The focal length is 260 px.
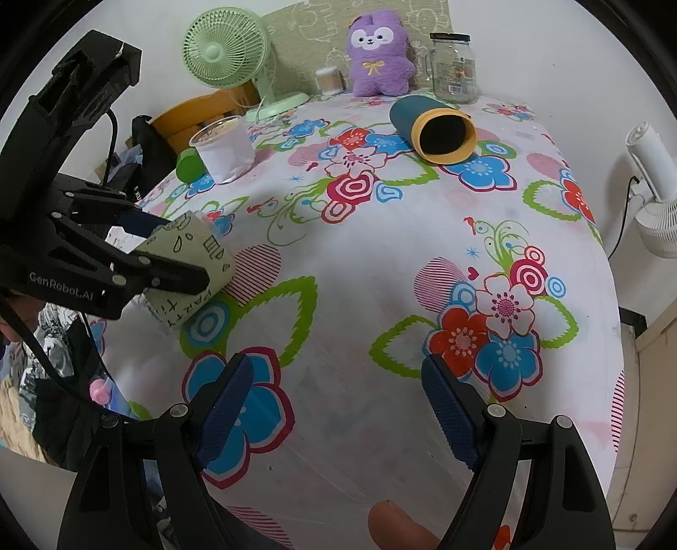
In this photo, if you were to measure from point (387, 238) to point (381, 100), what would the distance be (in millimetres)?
399

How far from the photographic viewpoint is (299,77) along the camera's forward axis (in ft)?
1.728

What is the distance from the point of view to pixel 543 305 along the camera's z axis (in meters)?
0.121

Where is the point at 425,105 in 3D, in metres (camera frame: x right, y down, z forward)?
(0.087, -0.180, 0.200)

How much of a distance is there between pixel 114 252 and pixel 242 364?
0.086m

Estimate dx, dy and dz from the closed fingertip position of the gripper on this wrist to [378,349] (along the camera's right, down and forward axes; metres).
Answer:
(0.021, -0.004, 0.006)

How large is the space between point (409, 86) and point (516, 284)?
50.7 cm

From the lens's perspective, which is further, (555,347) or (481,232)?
(481,232)

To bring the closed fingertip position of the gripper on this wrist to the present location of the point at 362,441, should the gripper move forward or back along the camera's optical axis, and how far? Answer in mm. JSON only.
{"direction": "back", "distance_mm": 20}

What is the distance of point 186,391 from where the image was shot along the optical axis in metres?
0.143

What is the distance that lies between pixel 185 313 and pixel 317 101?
1.851 feet

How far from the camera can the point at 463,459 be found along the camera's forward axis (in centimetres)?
6.4

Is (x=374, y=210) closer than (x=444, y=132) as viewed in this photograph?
Yes

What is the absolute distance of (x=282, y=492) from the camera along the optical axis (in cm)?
9.9

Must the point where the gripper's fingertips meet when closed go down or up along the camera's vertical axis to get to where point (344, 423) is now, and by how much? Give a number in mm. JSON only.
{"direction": "down", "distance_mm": 30}

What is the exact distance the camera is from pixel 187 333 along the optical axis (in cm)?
17.2

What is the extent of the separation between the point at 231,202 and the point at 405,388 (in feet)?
0.865

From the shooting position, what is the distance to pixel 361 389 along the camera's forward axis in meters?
0.125

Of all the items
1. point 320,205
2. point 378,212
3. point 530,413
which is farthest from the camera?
point 320,205

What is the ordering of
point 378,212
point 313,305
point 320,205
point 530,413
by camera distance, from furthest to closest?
point 320,205
point 378,212
point 313,305
point 530,413

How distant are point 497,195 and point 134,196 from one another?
1166 millimetres

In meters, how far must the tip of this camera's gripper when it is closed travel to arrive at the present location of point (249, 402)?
0.058

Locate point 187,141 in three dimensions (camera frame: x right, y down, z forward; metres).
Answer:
(-0.602, -0.597, 0.801)

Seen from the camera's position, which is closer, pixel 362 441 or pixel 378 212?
pixel 362 441

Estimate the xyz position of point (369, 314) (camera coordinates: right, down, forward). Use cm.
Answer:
(1.9, 1.5, 14.9)

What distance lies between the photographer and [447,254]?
0.160m

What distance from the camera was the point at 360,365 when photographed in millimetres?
132
